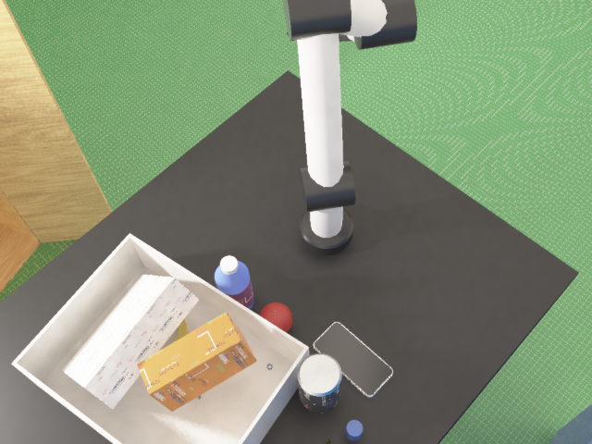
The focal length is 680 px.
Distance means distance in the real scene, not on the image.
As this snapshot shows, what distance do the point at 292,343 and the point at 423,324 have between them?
0.274 meters

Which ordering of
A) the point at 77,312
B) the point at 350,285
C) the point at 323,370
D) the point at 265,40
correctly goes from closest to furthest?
the point at 323,370, the point at 77,312, the point at 350,285, the point at 265,40

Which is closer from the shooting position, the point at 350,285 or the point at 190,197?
the point at 350,285

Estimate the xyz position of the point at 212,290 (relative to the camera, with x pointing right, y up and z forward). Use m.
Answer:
(-0.148, -0.122, 1.205)

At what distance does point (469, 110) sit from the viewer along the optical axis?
96.95 inches

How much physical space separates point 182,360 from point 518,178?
5.210 ft

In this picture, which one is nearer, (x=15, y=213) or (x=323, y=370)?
(x=323, y=370)

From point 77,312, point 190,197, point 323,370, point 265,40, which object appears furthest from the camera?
point 265,40

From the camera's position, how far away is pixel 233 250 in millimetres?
1373

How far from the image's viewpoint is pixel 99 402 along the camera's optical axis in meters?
1.220

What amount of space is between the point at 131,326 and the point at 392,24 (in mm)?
633

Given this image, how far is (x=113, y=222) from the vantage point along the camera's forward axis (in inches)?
55.70

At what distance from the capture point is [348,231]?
134.6 centimetres

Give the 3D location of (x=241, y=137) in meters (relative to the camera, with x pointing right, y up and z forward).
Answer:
(-0.121, 0.189, 1.517)

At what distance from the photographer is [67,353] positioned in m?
1.269

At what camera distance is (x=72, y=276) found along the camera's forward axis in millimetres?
1354

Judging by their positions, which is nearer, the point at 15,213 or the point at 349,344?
the point at 349,344

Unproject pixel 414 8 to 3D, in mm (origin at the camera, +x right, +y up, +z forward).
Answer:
(184, 330, 1051)

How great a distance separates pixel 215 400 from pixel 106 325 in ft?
0.771

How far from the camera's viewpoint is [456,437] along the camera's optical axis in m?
1.881

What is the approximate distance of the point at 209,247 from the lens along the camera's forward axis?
1.378 meters

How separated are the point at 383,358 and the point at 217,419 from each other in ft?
1.043

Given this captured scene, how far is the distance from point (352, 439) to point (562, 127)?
166.4 centimetres
